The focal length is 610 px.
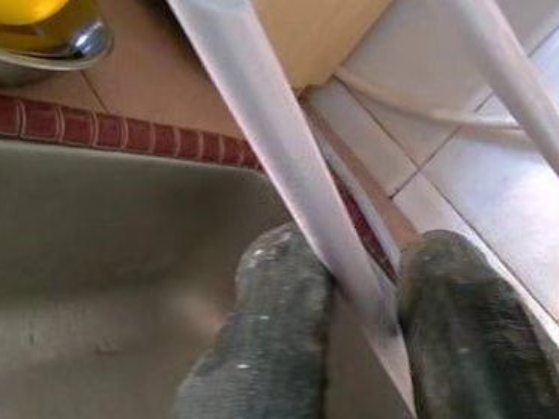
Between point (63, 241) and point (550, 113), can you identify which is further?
point (63, 241)

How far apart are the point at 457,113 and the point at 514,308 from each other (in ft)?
1.459

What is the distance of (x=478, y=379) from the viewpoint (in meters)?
0.061

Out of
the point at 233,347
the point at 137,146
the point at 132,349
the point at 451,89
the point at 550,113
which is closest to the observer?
the point at 233,347

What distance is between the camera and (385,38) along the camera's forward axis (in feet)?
1.732

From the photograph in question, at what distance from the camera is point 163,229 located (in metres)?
0.407

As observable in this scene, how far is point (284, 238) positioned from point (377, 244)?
14.24 inches

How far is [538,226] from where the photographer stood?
1.492ft

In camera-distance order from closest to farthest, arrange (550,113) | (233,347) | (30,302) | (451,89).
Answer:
(233,347) → (550,113) → (30,302) → (451,89)

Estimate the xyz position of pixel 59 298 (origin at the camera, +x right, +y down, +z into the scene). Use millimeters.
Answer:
(-142, 57, 393)

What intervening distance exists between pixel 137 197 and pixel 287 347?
311 millimetres

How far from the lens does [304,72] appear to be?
492 millimetres

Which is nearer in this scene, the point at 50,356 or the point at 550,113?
the point at 550,113

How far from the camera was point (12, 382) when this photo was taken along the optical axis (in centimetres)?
36.5

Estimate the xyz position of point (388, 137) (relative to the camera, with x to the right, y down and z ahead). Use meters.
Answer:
(0.096, -0.064, 0.524)

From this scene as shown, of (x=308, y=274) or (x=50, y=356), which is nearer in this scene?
(x=308, y=274)

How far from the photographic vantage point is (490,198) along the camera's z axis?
18.70 inches

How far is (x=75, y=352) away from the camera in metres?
0.405

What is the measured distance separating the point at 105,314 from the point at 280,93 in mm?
388

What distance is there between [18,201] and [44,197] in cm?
1.3

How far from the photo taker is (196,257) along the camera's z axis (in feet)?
1.479

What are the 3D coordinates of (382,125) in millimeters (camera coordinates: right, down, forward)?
(91, -75, 529)

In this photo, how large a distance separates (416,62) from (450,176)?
0.340 feet
